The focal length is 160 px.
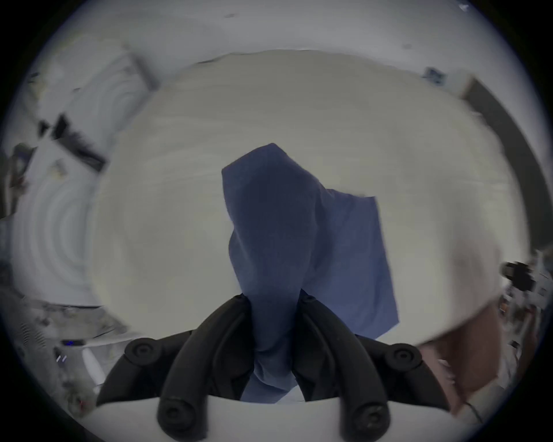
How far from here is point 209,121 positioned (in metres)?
0.329

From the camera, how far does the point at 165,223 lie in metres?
0.263

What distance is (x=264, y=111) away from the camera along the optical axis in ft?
1.048

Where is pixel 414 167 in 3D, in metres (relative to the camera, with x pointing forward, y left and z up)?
(0.247, -0.284, 0.111)

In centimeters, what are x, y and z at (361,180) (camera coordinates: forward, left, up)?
(24.8, -14.4, 6.9)

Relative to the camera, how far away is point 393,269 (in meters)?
0.201

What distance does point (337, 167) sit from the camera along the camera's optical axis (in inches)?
10.21

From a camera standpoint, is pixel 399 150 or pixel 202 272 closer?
pixel 202 272

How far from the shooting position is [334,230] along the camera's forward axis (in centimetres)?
22.5

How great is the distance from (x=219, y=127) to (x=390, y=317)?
0.490 m

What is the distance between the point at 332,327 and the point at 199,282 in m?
0.227

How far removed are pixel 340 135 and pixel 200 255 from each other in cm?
33.9

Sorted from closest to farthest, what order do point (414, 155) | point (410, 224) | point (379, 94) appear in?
point (410, 224), point (414, 155), point (379, 94)

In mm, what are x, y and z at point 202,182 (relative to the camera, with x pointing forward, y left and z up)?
(278, 139, 74)

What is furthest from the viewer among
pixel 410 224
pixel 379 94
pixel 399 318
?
pixel 379 94

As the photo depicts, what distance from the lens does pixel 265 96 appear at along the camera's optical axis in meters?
0.341

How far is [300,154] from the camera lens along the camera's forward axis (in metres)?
0.273

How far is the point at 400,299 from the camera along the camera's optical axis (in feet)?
0.605

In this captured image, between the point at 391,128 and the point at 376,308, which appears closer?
the point at 376,308

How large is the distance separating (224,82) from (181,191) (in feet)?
1.417

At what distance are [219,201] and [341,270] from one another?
0.723 feet

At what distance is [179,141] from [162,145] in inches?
2.43

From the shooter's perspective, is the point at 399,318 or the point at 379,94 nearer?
the point at 399,318
